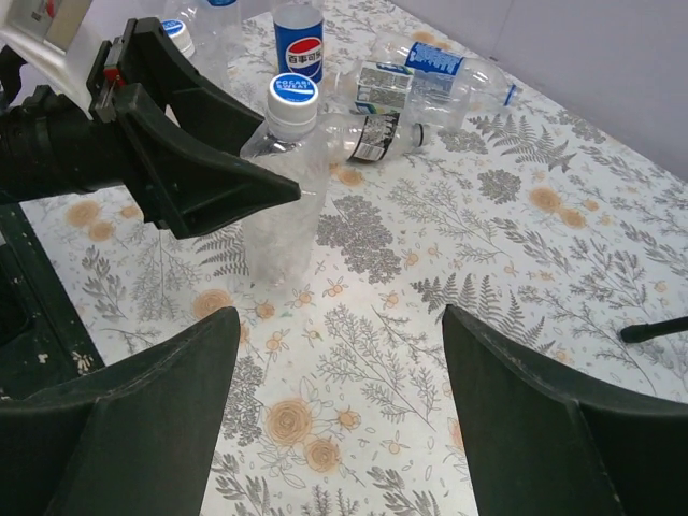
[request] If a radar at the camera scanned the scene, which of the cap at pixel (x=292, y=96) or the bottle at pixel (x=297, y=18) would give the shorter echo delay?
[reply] The cap
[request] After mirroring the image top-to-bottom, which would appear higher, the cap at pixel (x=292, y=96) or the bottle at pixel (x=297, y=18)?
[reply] The cap
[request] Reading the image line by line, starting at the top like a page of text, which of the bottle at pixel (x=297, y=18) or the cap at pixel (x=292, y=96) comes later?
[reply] The cap
